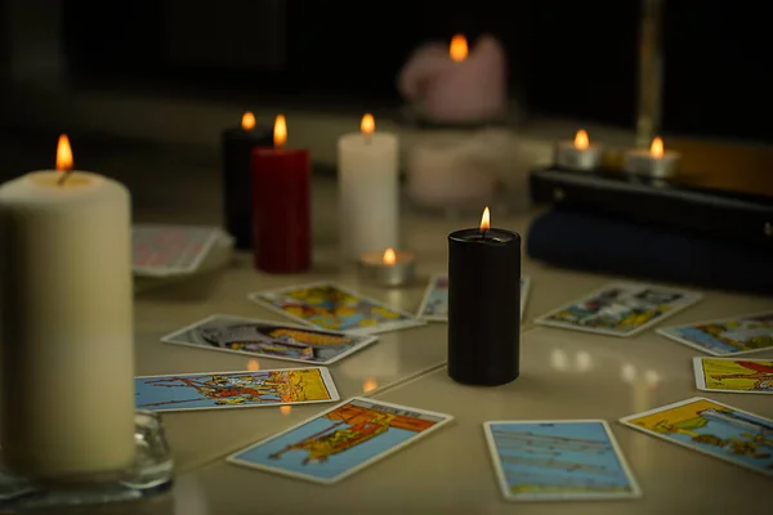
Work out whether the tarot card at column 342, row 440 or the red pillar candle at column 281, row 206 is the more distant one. The red pillar candle is the farther one.
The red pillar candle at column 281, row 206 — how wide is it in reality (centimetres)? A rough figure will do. 4 cm or so.
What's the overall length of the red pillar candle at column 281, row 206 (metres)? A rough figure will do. 0.12 m end to end.
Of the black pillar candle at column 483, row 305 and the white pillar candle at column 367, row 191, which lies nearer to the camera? The black pillar candle is closer.
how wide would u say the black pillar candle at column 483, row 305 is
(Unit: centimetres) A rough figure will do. Around 4 cm across.
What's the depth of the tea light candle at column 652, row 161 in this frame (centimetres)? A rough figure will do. I'd say 136 cm.
